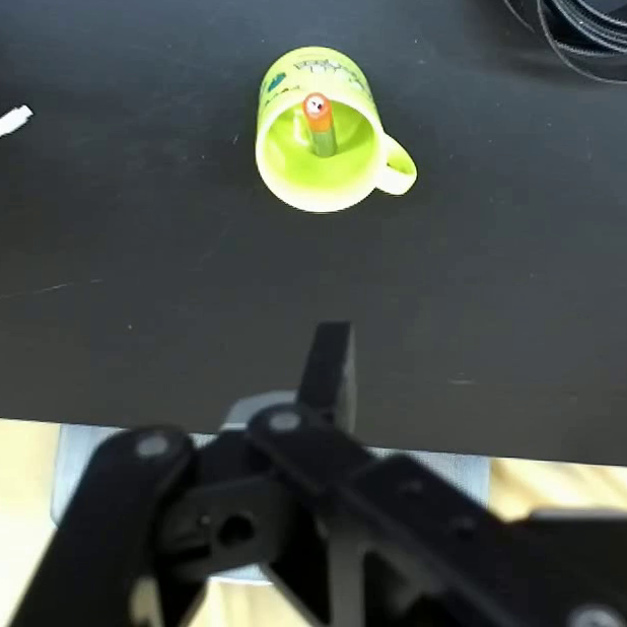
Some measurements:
Grasp planning: width of the lime-green mug?
A) 90 millimeters B) 184 millimeters C) 376 millimeters
-> A
Determine whether the red marker or the lime-green mug is closer to the camera.
A) the lime-green mug B) the red marker
-> B
